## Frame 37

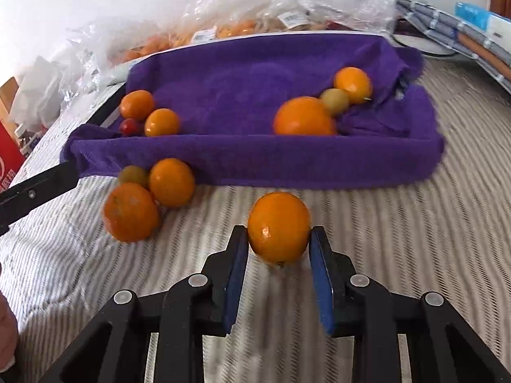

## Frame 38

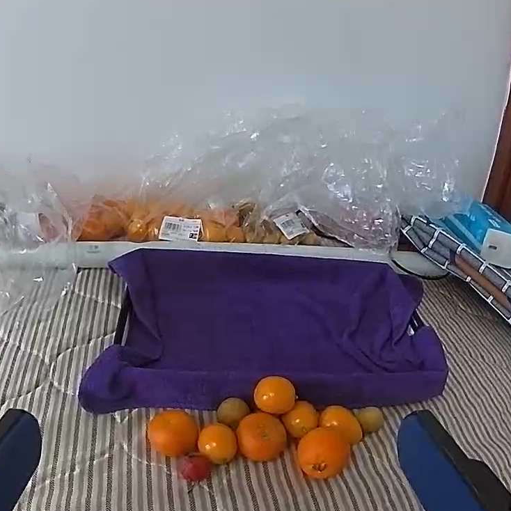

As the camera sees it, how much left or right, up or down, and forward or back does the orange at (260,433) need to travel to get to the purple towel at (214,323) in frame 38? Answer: 3.9 centimeters to the left, then 7.5 centimeters up, then 14.3 centimeters forward
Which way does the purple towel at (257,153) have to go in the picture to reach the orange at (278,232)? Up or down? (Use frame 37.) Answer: down
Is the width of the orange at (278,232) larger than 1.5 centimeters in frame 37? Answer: yes
